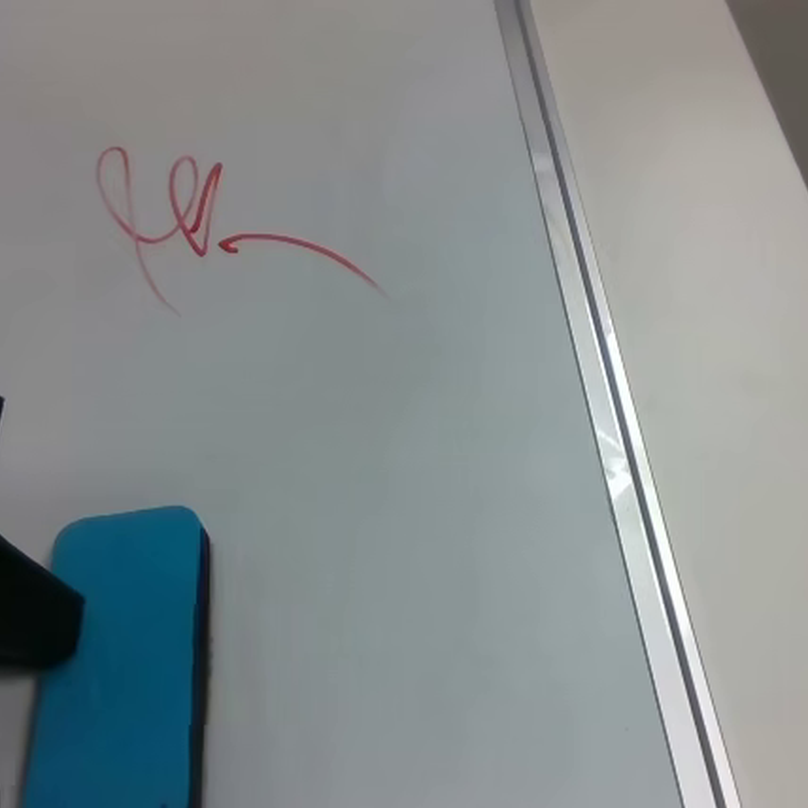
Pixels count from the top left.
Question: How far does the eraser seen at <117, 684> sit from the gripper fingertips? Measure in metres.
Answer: It's 0.293 m.

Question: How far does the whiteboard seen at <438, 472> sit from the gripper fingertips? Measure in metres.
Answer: It's 0.334 m.

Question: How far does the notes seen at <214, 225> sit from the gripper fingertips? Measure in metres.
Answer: It's 0.447 m.

